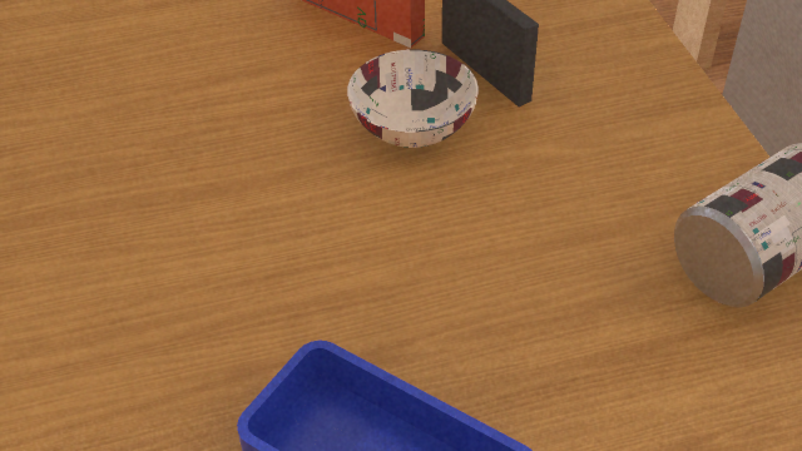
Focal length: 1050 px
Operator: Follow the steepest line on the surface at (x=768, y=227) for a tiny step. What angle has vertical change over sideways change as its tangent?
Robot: 29 deg.
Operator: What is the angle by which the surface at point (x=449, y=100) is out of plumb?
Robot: 44 deg.
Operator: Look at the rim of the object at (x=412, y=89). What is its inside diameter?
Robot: 9.8 centimeters.
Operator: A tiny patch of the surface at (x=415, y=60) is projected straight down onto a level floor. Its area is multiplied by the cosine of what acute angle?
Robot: 72 deg.
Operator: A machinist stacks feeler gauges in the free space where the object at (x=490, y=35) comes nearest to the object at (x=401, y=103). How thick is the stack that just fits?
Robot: 3.6 centimeters.
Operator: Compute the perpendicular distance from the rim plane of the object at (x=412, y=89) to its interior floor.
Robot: 3.9 centimeters.
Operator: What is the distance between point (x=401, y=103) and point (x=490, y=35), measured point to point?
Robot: 9.0 centimeters.
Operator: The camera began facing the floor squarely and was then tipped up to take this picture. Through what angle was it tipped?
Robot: 44 deg.
